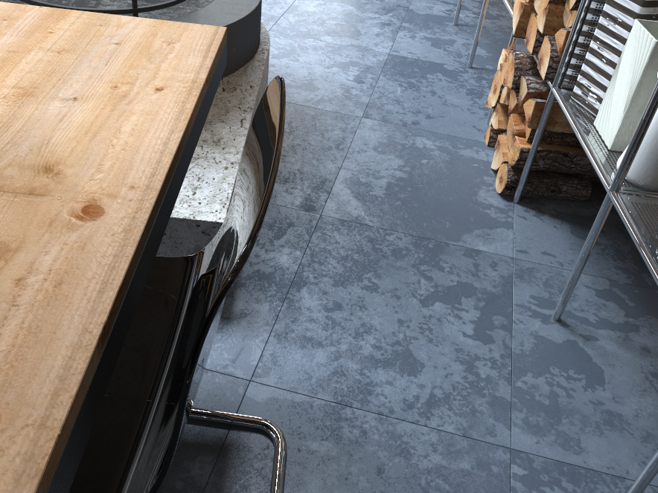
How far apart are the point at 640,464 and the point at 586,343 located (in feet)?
1.19

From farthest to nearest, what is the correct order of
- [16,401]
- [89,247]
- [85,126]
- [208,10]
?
[208,10], [85,126], [89,247], [16,401]

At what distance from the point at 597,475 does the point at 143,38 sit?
4.21 ft

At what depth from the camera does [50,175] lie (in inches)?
32.6

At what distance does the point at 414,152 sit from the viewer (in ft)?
8.02

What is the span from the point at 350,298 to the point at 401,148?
0.87 metres

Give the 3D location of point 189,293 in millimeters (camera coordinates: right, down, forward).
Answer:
(-234, 79, 1102)

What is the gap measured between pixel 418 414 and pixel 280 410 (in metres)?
0.31

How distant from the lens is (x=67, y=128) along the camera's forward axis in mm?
922

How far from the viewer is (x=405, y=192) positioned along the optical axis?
222 cm

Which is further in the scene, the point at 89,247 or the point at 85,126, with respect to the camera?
the point at 85,126

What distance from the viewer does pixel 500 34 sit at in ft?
11.6

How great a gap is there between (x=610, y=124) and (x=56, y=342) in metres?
1.52

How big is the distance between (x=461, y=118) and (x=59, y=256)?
2.22m

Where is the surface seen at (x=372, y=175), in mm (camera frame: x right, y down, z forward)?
(150, -244, 2283)

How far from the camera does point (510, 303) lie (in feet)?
6.03

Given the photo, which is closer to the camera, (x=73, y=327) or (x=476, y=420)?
(x=73, y=327)

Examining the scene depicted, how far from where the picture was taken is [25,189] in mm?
800

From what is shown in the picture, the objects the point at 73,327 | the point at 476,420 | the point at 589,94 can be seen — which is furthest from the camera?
the point at 589,94

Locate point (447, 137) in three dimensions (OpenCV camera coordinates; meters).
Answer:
(0.46, -0.42, 2.56)

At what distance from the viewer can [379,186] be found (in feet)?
7.33

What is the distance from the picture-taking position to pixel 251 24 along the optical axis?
224 centimetres

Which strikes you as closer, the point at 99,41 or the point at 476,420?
the point at 99,41
